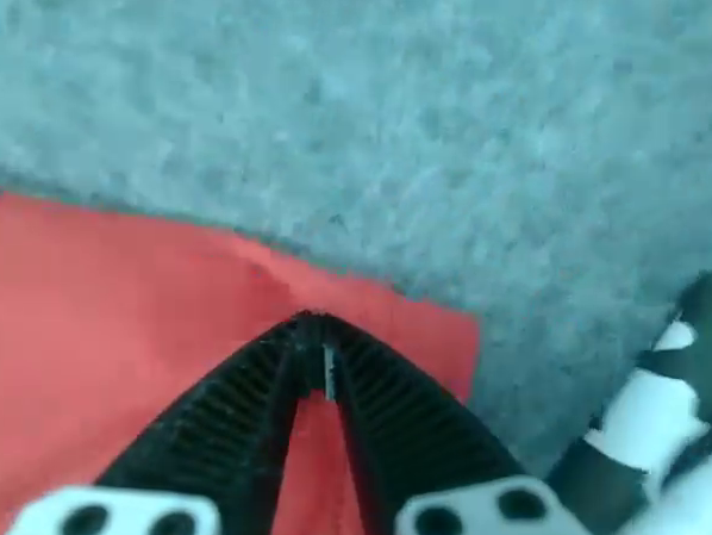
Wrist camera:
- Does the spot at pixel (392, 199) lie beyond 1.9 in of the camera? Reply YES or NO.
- YES
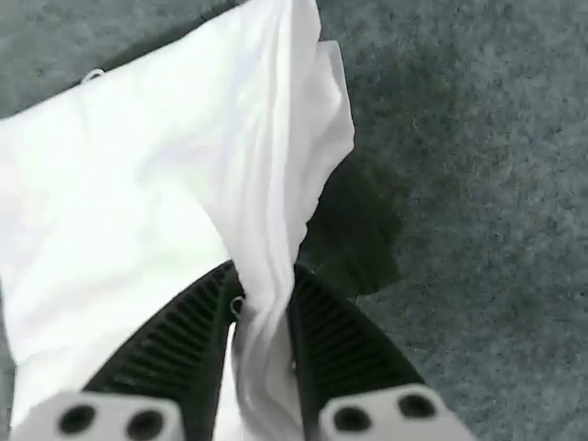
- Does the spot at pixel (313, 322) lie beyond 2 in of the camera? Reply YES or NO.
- YES
